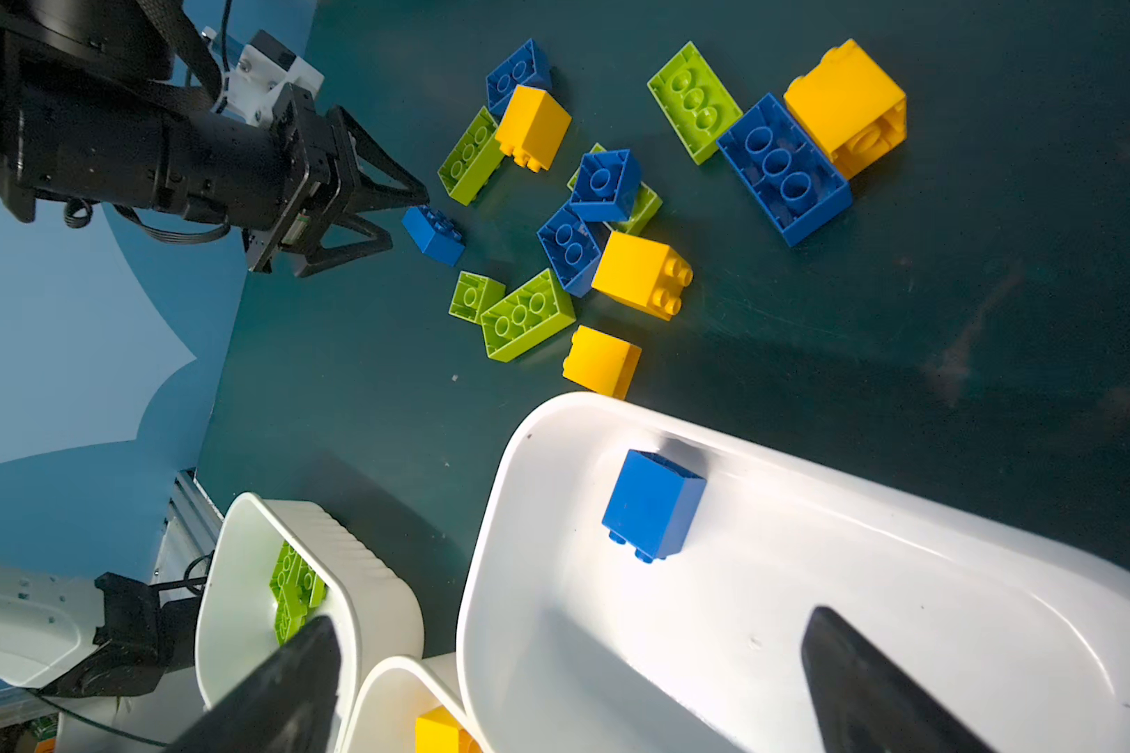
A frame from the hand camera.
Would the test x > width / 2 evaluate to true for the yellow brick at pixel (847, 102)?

yes

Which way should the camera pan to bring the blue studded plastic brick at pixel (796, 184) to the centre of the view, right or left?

right

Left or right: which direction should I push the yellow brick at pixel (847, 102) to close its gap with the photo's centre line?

left

